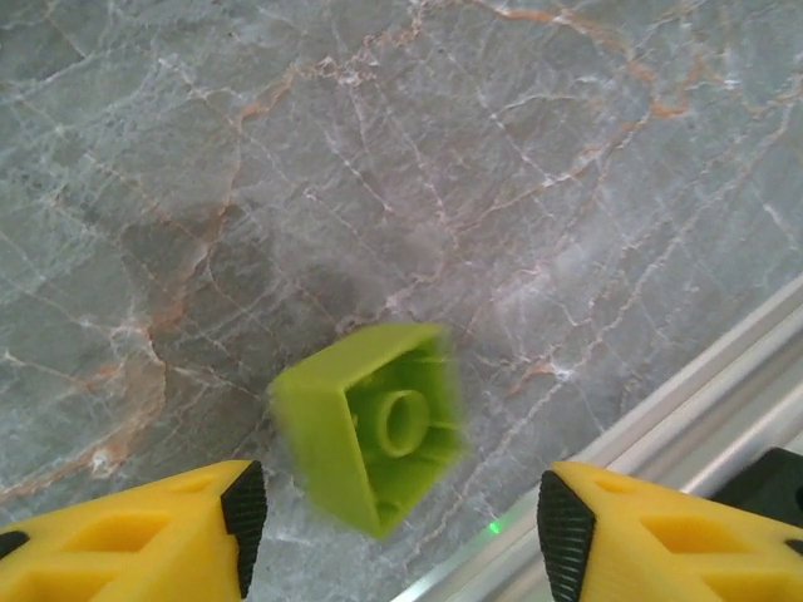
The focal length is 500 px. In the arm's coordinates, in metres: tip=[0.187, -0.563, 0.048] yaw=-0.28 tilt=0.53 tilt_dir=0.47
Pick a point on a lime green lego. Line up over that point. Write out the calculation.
Lime green lego: pixel (366, 413)
Going straight down, the gripper lands at: (382, 463)
Offset right in the image ~ -0.003 m
Offset up in the image ~ 0.011 m
Image right, in the arm's axes = (cos(yaw), sin(yaw)) = (cos(-0.28), sin(-0.28)) = (0.961, -0.276)
Image up, in the arm's axes = (-sin(yaw), cos(yaw)) = (0.276, 0.961)
Move = offset right * image right + offset up * image up = -0.003 * (0.961, -0.276) + 0.011 * (0.276, 0.961) = (0.000, 0.011) m
Target = tip + move = (0.187, -0.563) + (0.000, 0.011) = (0.187, -0.552) m
Length of the move = sqrt(0.000**2 + 0.011**2) = 0.011 m
Already lined up (within 0.02 m)? 0.011 < 0.02, so yes
